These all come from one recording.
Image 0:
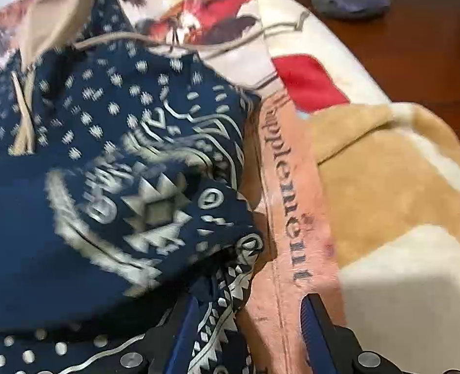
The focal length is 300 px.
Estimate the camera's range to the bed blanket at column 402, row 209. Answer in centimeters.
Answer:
14.5
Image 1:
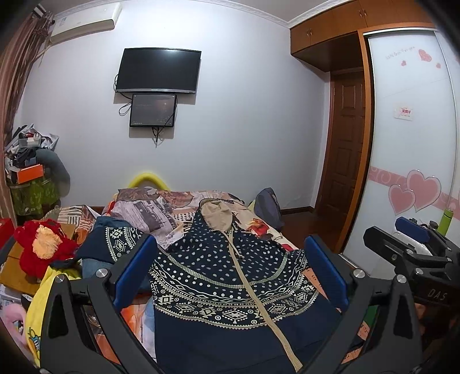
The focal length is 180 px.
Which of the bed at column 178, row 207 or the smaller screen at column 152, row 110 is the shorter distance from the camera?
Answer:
bed
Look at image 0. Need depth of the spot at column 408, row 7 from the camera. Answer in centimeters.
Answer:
106.4
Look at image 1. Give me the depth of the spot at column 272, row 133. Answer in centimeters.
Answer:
181.1
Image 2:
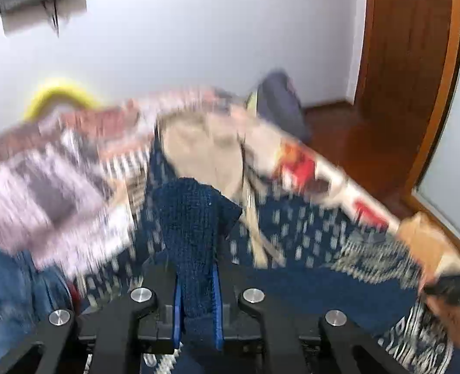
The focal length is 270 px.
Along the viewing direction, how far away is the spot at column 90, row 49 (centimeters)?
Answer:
98.6
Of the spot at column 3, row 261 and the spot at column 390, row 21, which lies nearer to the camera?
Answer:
spot at column 3, row 261
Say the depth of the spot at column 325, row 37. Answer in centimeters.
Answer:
158.1
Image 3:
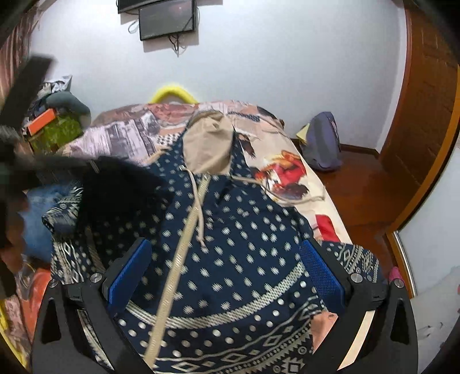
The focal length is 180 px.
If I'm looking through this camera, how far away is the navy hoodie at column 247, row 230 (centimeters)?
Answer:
28.8
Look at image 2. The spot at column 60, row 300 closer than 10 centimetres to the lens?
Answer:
No
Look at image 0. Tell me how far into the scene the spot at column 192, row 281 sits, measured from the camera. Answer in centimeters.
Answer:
14.4
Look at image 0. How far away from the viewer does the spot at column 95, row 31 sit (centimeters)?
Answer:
29.9
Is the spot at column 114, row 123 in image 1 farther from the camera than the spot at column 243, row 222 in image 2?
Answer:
Yes
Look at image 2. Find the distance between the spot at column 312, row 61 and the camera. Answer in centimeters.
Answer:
165.7
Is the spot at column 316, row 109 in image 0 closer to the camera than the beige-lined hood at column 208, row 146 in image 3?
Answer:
Yes
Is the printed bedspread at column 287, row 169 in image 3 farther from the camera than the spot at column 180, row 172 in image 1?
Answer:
No
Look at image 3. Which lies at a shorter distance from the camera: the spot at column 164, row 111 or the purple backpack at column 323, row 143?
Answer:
spot at column 164, row 111
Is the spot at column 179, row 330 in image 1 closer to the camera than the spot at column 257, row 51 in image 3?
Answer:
Yes
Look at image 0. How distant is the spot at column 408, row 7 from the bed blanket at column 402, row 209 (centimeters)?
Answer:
148.2
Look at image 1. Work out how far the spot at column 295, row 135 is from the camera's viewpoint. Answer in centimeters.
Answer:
193.3
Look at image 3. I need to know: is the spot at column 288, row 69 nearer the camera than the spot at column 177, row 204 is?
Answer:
No
